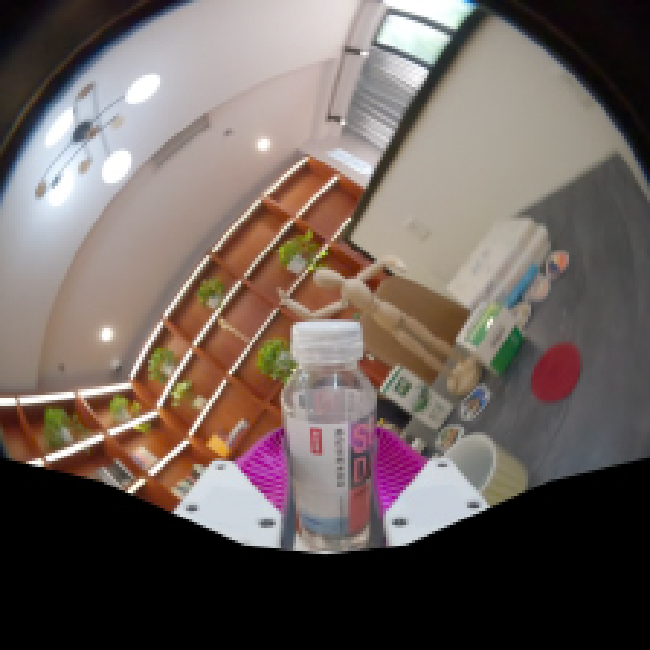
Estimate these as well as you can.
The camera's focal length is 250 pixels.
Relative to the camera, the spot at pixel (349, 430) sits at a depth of 0.3 feet.
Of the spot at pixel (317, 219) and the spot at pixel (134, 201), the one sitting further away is the spot at pixel (317, 219).
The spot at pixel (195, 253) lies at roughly 7.5 feet from the camera.
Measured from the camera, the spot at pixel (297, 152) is 8.1 feet away.
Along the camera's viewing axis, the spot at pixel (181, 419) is 7.5 feet out.
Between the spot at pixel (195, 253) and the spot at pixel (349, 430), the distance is 8.7 feet.
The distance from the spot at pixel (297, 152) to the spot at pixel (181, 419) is 10.8 feet.
